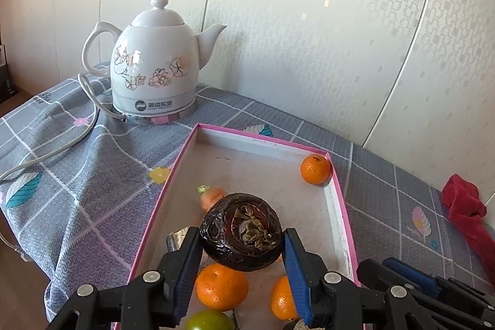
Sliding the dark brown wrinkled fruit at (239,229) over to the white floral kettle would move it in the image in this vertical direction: up.
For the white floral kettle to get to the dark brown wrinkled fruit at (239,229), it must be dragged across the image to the right.
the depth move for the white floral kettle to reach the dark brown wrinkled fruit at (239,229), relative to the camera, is closer
